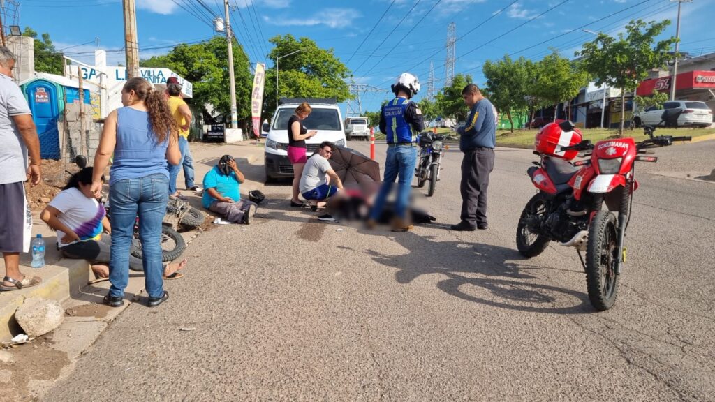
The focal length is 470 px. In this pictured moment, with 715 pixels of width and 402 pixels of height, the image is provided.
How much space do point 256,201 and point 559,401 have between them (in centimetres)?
631

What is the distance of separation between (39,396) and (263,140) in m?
32.5

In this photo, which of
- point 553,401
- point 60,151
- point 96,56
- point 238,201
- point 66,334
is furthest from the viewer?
point 96,56

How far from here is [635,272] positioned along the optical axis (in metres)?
4.51

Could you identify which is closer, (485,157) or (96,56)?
(485,157)

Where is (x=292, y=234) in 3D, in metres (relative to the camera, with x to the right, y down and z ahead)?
(-0.83, 0.44, 6.02)

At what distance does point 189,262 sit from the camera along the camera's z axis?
4992mm

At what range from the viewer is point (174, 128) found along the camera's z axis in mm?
3709

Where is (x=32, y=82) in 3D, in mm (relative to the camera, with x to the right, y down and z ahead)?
(-8293, -3020, 11891)

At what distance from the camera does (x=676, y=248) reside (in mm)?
5266

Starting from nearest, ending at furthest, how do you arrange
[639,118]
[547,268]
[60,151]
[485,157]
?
[547,268], [485,157], [60,151], [639,118]

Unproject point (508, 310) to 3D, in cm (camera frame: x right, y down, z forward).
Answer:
(117, 85, 362)

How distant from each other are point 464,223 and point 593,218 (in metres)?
2.39

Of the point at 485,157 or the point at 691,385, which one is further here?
the point at 485,157

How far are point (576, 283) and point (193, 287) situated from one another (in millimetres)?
3463

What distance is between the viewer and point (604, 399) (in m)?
2.48

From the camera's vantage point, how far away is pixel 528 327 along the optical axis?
333 centimetres

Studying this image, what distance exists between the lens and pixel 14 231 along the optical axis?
3.62m

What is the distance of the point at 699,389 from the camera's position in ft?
8.35

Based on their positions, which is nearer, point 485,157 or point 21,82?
point 485,157

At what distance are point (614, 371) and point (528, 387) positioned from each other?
581mm

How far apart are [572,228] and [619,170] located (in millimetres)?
657

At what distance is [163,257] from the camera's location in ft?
15.9
